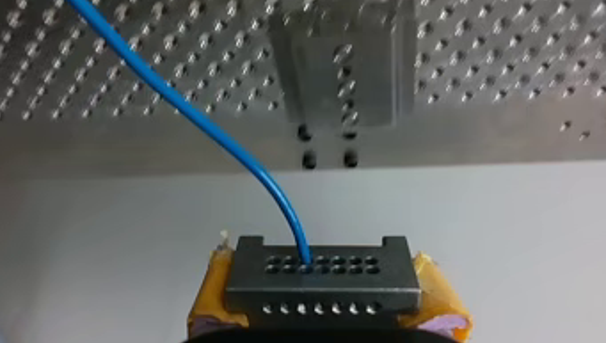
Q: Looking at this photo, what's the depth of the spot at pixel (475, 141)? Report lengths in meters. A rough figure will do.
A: 0.36 m.
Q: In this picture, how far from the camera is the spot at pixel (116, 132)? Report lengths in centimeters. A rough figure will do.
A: 37 cm.
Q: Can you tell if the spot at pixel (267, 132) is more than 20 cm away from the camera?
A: Yes.
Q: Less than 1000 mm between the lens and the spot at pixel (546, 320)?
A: Yes.
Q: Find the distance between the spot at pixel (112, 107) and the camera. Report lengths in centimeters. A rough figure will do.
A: 35 cm.
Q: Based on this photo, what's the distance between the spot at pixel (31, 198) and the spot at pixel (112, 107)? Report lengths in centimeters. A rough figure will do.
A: 49 cm.
